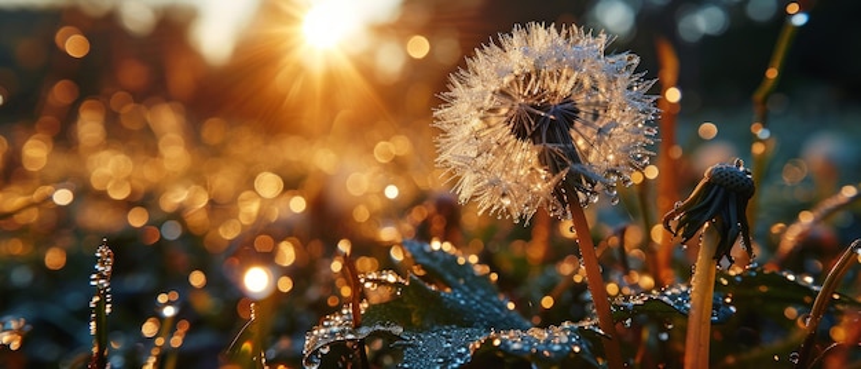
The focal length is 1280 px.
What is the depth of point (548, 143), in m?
0.244
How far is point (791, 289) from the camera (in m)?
0.280
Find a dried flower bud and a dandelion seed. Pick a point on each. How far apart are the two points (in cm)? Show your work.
Dried flower bud: at (717, 207), depth ≈ 22.6 cm
Dandelion seed: at (545, 123), depth ≈ 24.6 cm
Difference across the image ≈ 3.3 cm
Depth difference = 24.6 - 22.6 = 2.0 cm
Total distance = √(difference across the image² + depth difference²) = √(3.3² + 2.0²) = 3.9 cm
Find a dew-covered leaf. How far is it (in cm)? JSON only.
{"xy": [444, 296], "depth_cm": 27.1}
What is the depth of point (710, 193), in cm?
22.8
